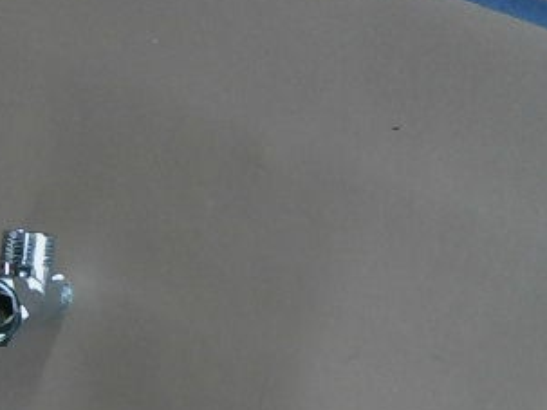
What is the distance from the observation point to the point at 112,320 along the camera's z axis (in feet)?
1.116

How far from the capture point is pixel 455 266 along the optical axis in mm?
327

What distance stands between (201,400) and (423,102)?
14.9 cm

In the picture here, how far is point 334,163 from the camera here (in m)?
0.332

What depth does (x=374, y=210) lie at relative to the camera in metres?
0.330

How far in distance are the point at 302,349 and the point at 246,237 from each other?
50 millimetres

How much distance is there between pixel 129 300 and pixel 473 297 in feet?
0.454

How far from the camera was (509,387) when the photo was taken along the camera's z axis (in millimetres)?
325

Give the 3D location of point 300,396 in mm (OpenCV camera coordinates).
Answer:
(11, 77, 332)

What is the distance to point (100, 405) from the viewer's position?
34.0 centimetres

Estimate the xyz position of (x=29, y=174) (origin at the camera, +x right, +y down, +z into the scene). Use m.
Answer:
(-0.100, -0.012, 0.343)

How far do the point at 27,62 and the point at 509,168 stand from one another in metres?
0.197

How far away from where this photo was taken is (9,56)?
344mm

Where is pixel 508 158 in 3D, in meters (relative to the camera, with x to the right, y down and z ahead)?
(0.091, -0.018, 0.325)

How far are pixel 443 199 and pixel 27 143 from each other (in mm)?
169

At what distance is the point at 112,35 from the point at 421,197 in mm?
139

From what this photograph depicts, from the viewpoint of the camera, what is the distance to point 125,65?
34.0 cm

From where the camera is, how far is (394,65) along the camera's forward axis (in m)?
0.329
